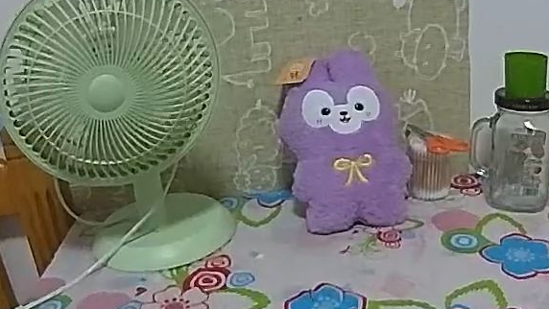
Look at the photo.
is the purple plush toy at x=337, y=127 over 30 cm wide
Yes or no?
no
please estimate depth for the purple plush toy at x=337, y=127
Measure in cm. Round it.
67 cm
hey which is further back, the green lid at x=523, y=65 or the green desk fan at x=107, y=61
the green lid
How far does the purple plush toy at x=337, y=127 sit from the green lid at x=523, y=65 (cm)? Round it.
23 cm
